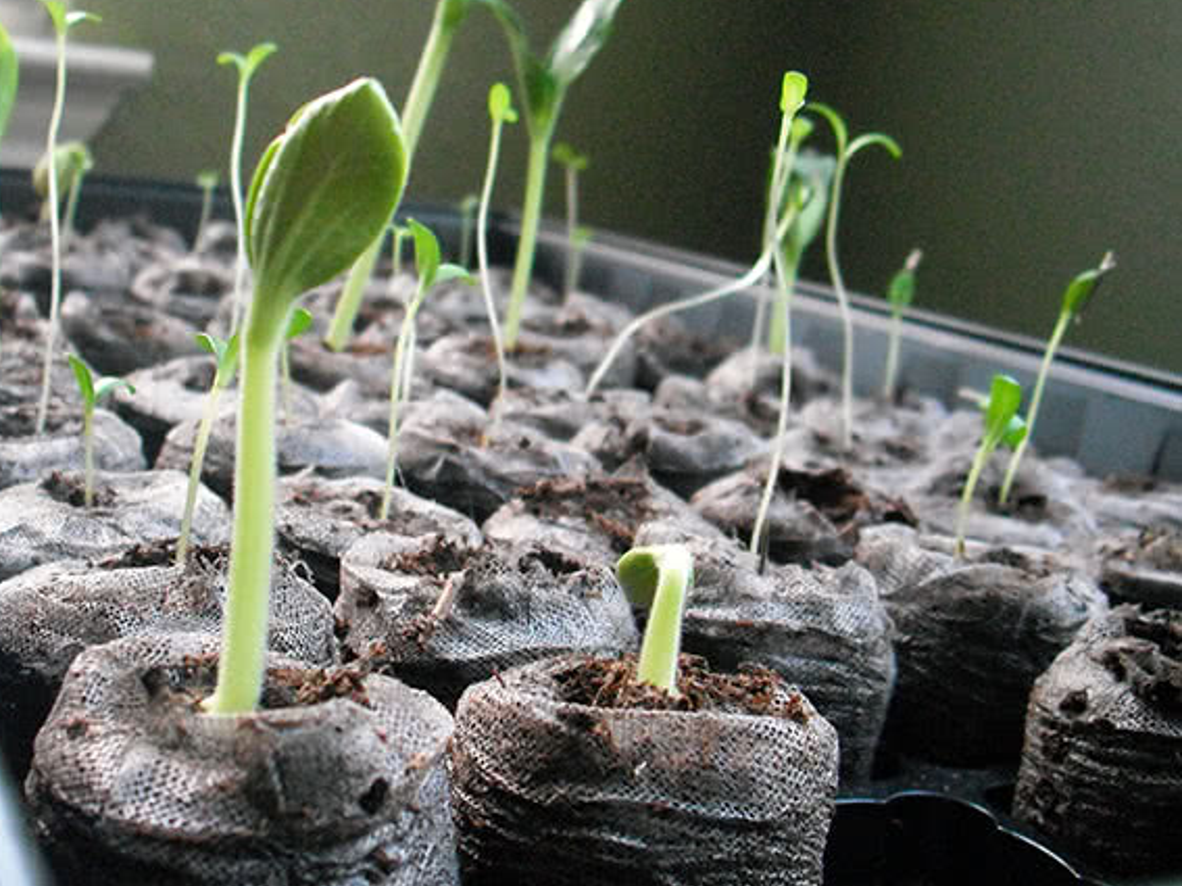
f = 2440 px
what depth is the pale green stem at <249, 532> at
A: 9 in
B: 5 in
A
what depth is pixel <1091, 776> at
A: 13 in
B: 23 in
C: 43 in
A
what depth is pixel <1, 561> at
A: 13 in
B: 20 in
A
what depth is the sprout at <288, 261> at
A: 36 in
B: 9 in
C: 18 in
B
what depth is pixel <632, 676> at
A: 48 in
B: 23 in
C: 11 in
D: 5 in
C
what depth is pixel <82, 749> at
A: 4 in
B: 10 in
B
